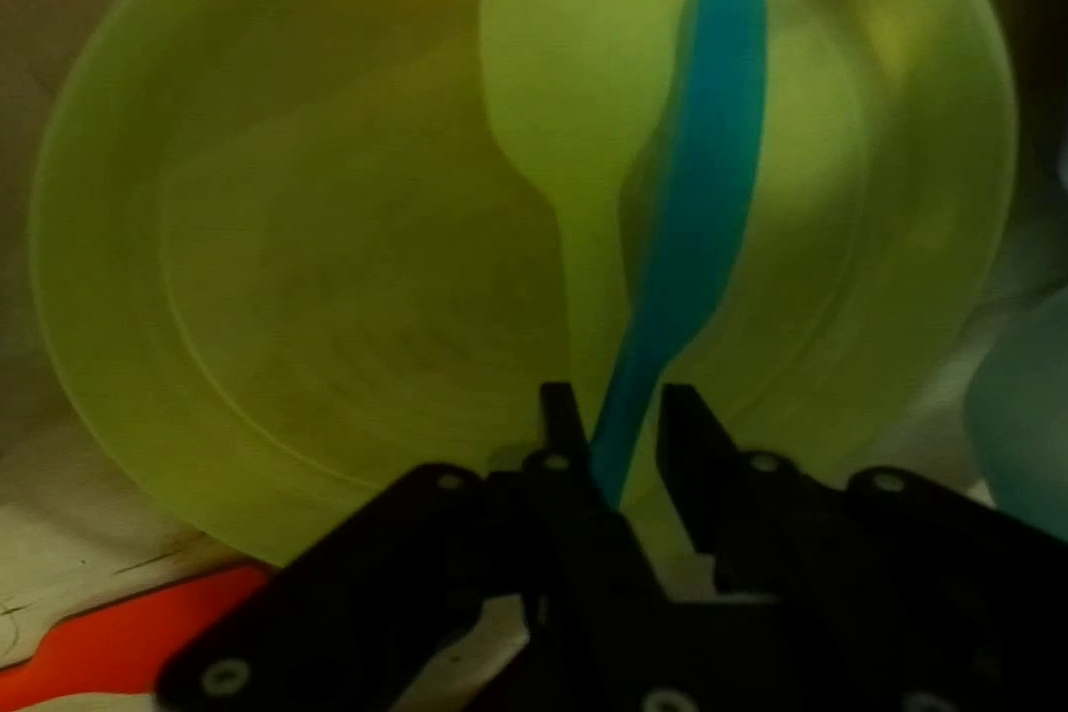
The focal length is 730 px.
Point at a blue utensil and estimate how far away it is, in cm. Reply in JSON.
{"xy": [706, 194], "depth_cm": 14.3}
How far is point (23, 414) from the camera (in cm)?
17.2
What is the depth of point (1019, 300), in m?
0.187
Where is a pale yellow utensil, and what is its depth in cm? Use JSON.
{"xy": [577, 103], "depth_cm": 13.3}
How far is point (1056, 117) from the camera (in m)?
0.151
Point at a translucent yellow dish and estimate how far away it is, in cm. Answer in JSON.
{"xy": [316, 323], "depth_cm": 16.4}
